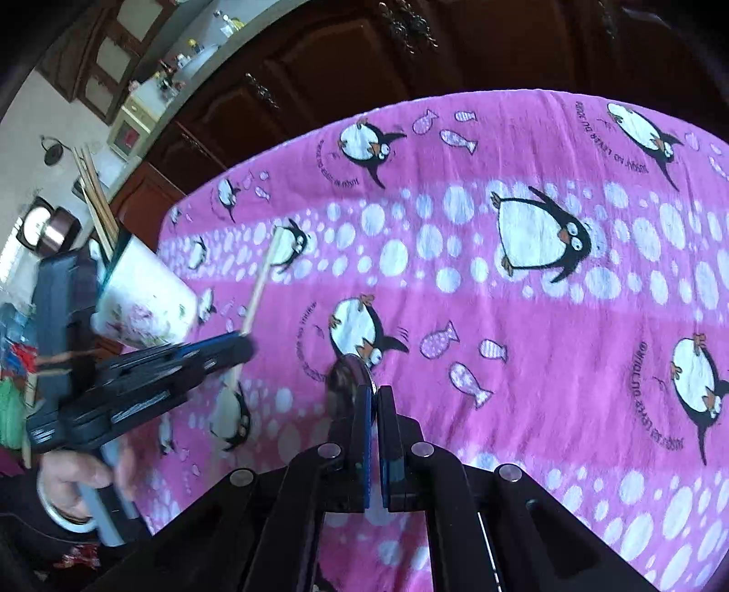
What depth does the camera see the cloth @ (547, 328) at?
110 millimetres.
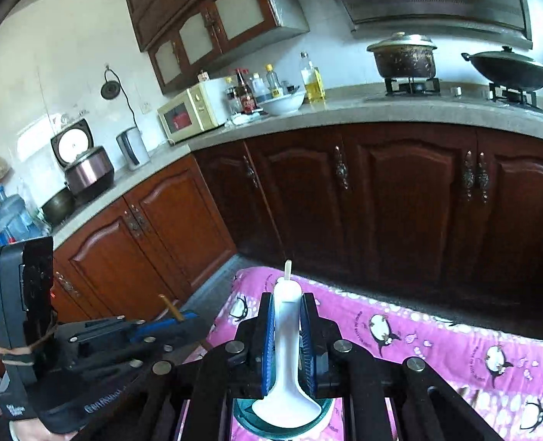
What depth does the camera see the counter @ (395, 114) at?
505 millimetres.
